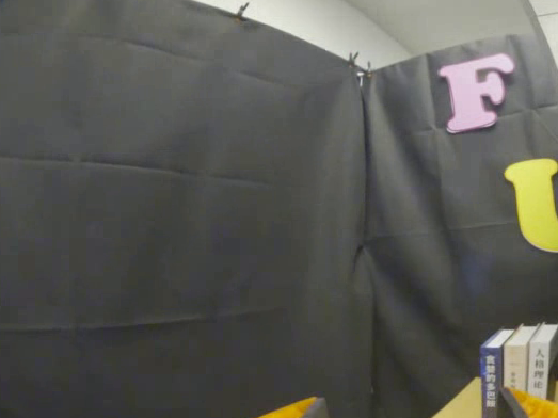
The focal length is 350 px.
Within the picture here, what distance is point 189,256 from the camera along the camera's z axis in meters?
0.84

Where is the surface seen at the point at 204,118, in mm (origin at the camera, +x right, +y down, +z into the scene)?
(-225, -278, 919)

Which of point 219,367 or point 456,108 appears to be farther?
point 456,108

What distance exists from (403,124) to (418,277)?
675 mm

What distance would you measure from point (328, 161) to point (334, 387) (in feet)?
2.94

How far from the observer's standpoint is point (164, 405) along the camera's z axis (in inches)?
27.35

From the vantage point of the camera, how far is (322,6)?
2123 mm

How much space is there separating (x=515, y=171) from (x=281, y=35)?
1.01 metres

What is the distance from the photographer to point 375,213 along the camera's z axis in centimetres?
125.9

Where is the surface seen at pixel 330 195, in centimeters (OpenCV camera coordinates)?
(17.6, -5.2, 117.6)

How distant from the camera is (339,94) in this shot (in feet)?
4.28

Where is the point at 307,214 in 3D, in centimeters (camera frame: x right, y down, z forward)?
(9.2, 2.2, 110.0)

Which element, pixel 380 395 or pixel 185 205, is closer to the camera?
pixel 185 205

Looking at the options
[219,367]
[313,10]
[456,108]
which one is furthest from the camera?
[313,10]

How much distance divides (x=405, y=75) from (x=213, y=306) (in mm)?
1213

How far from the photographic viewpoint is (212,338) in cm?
82.7

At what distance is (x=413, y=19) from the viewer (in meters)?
2.48

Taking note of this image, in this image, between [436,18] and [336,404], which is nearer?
[336,404]

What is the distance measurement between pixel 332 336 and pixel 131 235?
724 mm

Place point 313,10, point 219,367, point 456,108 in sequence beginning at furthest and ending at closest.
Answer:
1. point 313,10
2. point 456,108
3. point 219,367

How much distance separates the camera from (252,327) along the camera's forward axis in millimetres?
900

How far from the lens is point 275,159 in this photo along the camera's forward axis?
41.68 inches

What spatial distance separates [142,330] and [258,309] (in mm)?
343
